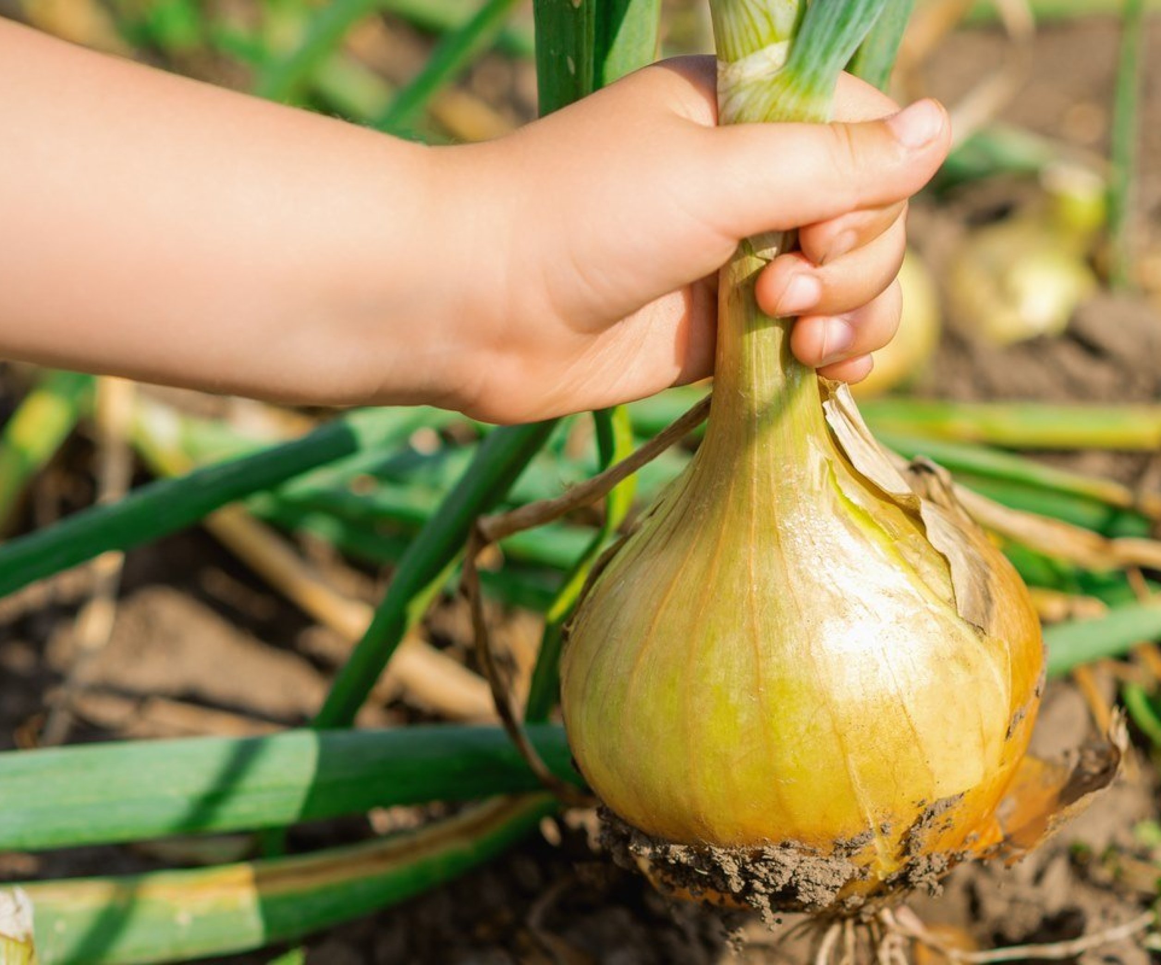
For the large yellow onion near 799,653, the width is 3 inches.
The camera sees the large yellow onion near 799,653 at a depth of 13 inches.
